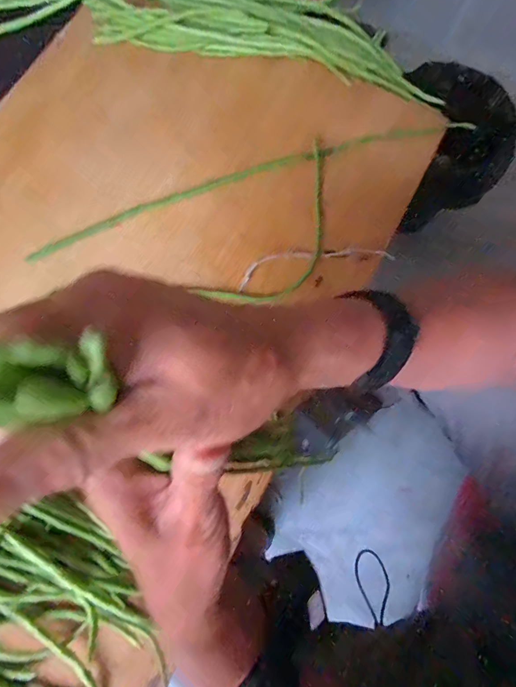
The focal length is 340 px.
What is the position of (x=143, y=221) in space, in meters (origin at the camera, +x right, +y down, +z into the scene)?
(-0.131, -0.139, 0.398)

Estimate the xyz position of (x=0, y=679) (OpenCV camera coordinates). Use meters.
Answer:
(-0.220, 0.288, 0.291)

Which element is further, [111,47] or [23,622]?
[111,47]

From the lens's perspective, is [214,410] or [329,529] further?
[329,529]

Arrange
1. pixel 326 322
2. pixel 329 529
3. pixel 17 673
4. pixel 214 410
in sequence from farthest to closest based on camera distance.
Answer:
1. pixel 329 529
2. pixel 17 673
3. pixel 326 322
4. pixel 214 410

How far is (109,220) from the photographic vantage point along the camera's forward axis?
39.4cm

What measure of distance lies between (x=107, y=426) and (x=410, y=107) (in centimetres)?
51.2

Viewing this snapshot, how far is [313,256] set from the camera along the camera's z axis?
0.383 metres

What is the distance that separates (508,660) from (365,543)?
530 mm

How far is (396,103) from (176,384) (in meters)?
0.491

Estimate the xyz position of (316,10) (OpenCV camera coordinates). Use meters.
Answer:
(0.074, -0.420, 0.441)

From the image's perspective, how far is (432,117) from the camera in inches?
17.03

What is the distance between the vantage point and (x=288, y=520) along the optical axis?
2.611ft

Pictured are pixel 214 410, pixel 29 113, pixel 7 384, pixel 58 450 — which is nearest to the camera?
pixel 7 384

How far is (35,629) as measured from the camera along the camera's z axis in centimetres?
29.9

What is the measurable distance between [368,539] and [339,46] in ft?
3.034

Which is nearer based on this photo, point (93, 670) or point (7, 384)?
point (7, 384)

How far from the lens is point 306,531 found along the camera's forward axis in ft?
2.605

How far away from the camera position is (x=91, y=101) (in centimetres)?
44.7

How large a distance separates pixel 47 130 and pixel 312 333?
1.518 feet

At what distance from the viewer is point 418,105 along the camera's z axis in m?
0.435

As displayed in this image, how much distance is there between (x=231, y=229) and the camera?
404 mm

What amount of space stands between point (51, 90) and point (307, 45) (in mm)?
321
